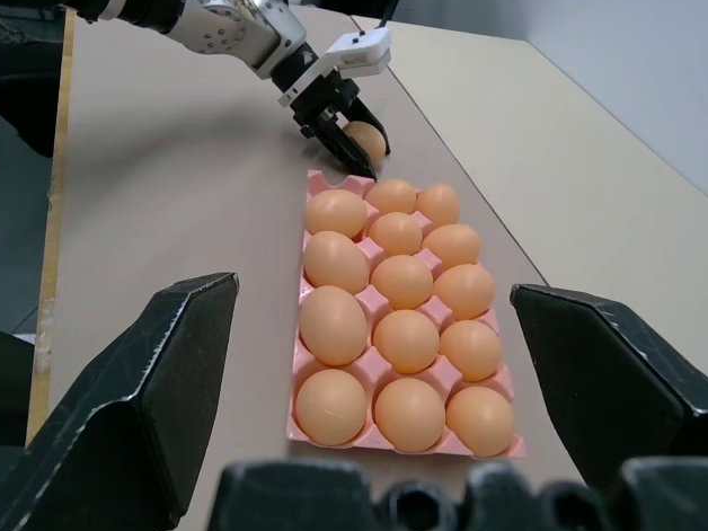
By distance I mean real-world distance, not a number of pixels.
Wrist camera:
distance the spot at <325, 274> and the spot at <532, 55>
77.0 cm
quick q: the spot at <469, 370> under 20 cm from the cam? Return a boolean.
false
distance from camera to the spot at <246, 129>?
43.9 cm
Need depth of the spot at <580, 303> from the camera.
7.9 cm
